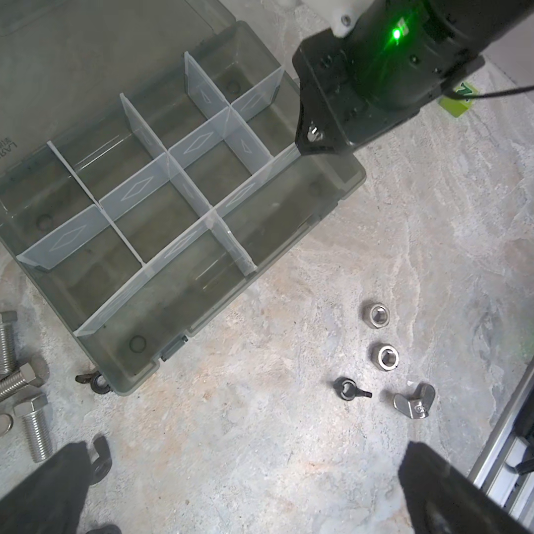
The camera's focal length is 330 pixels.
gripper has to go left to reach the containers seen at (157, 224)?
=> yep
how far away is the screws seen at (4, 335) from the camera in this shot
Give it in meters.
=> 0.29 m
what sideways move puts the gripper in line with the screws seen at (4, 335) in meters?
=> 0.21 m left
How much farther forward along the tool axis is the containers seen at (157, 224) than the fingertips in meters?
=> 0.26 m
